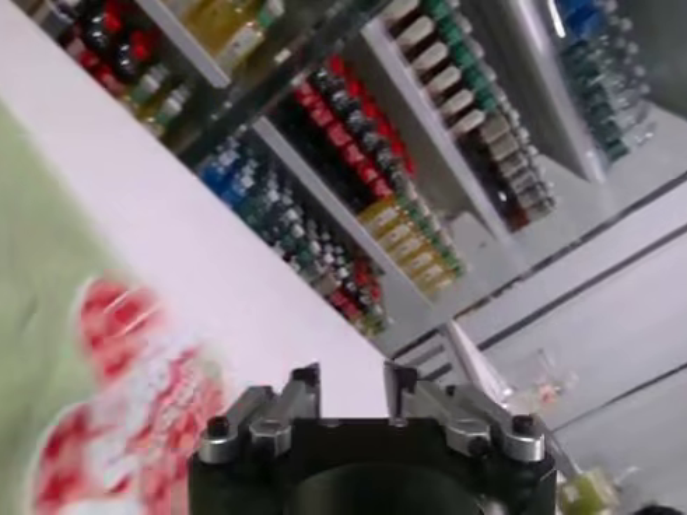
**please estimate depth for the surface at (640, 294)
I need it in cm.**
approx. 277.4 cm

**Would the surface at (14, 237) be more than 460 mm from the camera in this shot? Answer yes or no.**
no

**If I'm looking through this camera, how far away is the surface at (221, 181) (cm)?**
approx. 128.3 cm

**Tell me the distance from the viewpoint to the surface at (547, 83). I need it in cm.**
approx. 133.8 cm

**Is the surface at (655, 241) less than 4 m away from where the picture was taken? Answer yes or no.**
yes

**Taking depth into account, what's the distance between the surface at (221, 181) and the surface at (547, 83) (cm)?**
approx. 97.7 cm

